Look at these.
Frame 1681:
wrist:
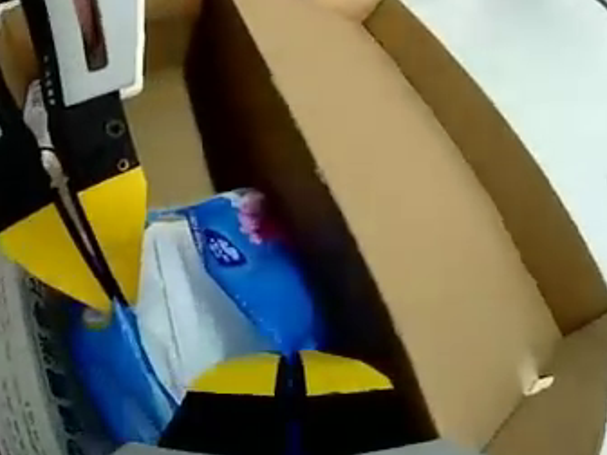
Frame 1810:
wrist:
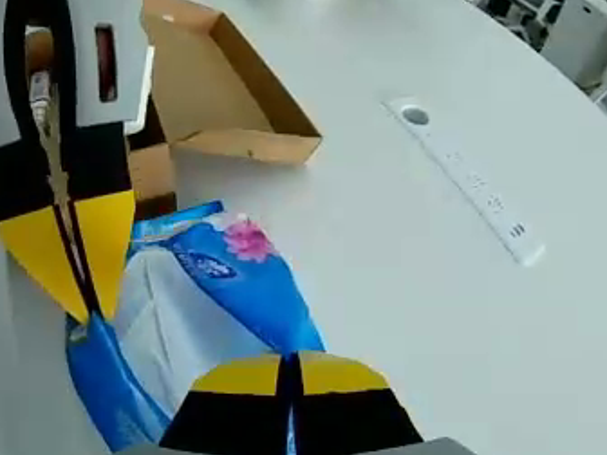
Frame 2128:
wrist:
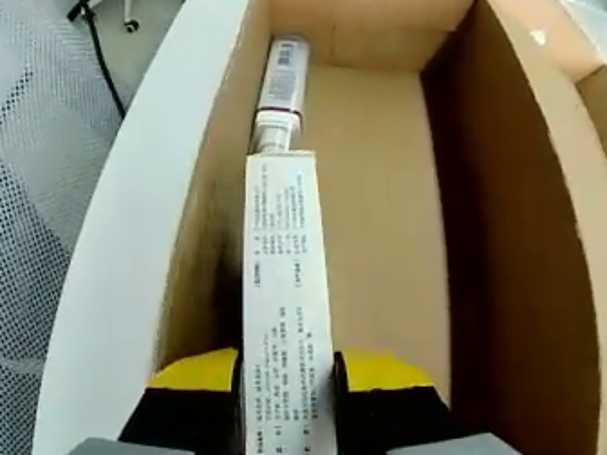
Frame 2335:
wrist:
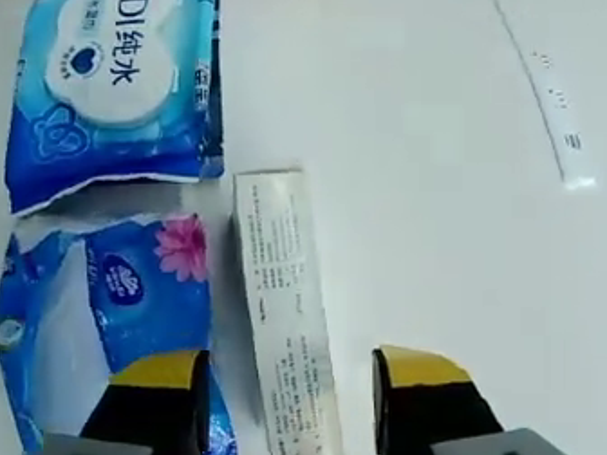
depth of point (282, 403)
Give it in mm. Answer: ~128 mm
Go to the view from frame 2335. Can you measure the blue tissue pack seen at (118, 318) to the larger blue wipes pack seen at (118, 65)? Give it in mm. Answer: ~123 mm
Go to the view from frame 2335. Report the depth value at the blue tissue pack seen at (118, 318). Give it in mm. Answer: ~126 mm
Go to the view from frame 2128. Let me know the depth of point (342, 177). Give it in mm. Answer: ~240 mm
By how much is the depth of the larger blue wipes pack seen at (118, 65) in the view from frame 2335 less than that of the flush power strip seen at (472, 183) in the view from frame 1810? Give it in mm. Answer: 285 mm
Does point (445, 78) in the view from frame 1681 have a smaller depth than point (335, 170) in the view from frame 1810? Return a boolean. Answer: true
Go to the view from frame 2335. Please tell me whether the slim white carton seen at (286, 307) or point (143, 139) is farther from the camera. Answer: point (143, 139)
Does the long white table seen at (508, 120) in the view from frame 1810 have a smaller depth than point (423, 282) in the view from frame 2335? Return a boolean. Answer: false
